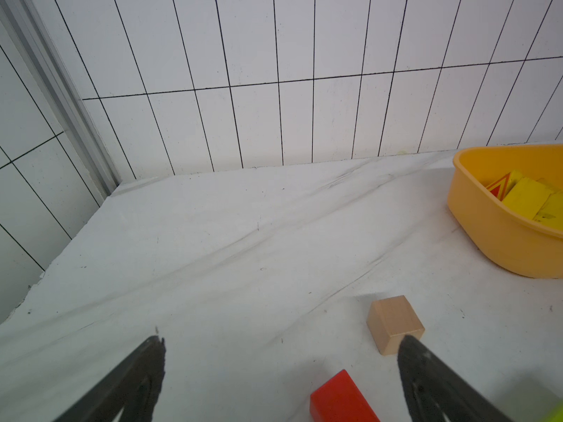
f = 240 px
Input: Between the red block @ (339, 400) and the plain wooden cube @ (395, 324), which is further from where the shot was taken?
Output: the plain wooden cube
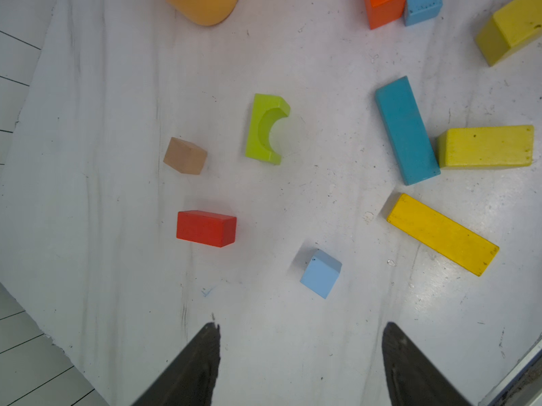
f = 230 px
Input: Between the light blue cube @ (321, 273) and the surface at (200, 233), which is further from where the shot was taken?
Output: the surface at (200, 233)
